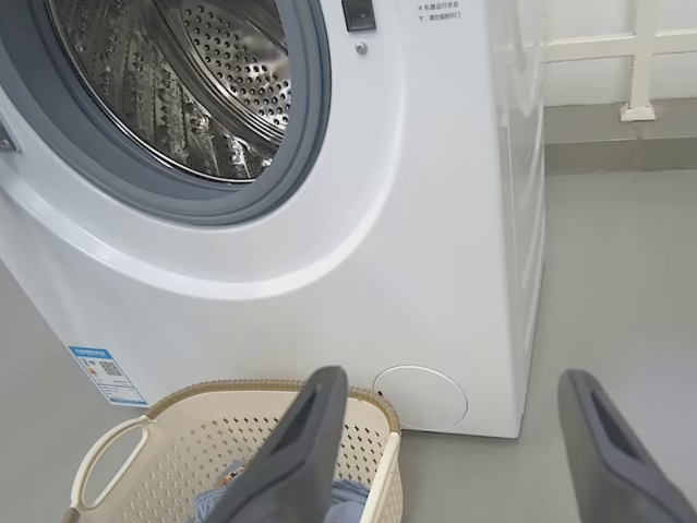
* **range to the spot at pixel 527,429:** 58.7 cm.
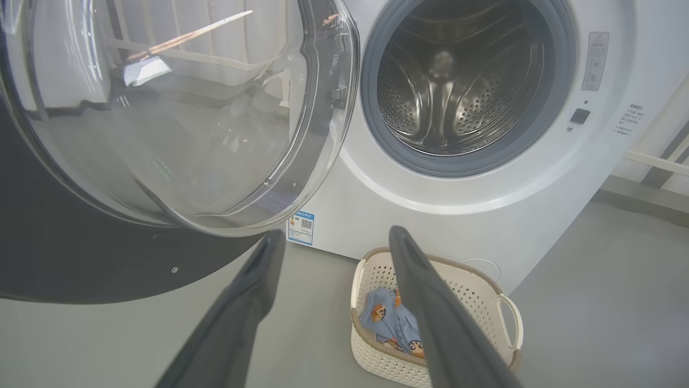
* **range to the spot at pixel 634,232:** 95.3 cm.
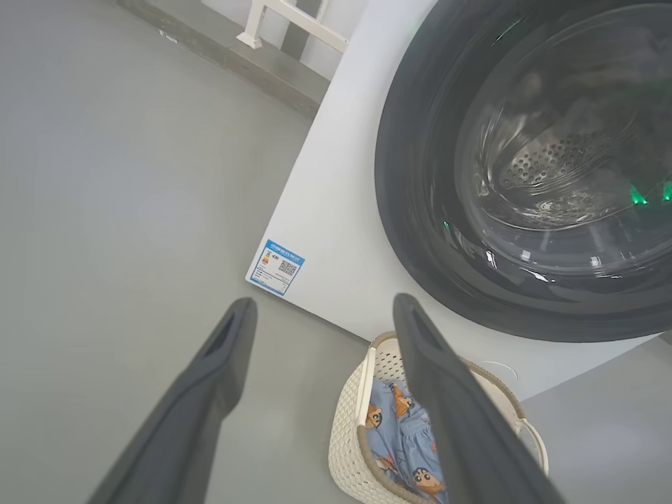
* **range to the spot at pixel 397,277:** 50.8 cm.
